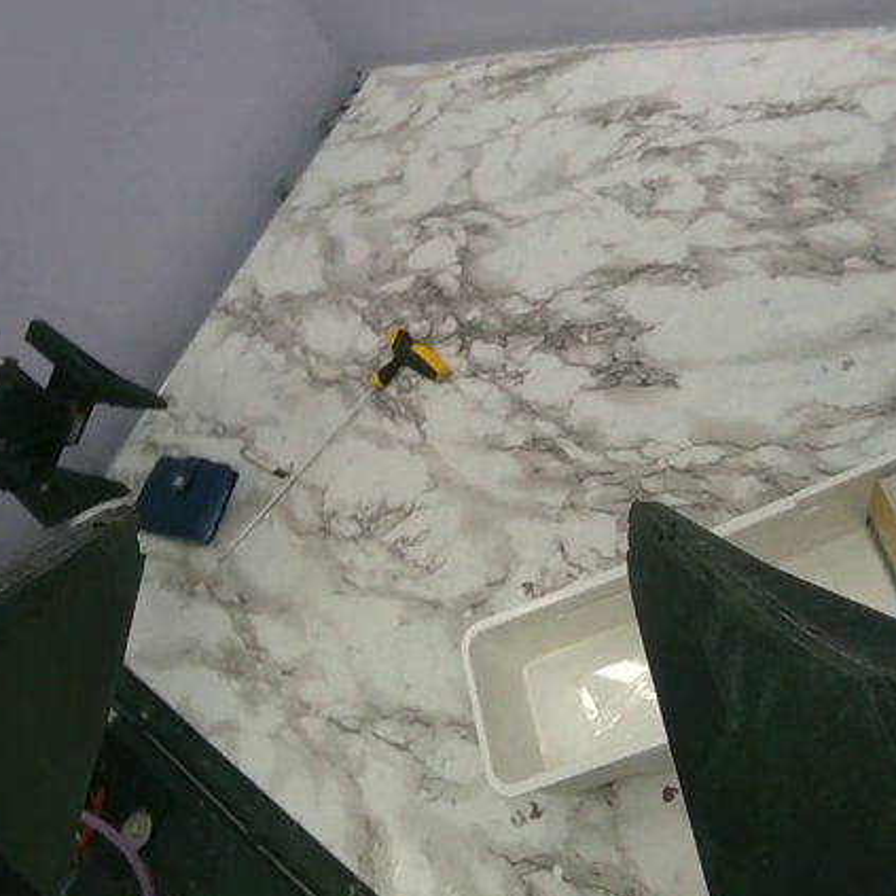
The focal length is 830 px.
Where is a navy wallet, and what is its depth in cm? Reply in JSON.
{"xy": [183, 498], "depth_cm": 76.5}
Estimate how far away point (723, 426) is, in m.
0.54
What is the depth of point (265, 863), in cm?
55.6
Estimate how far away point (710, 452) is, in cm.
53.1
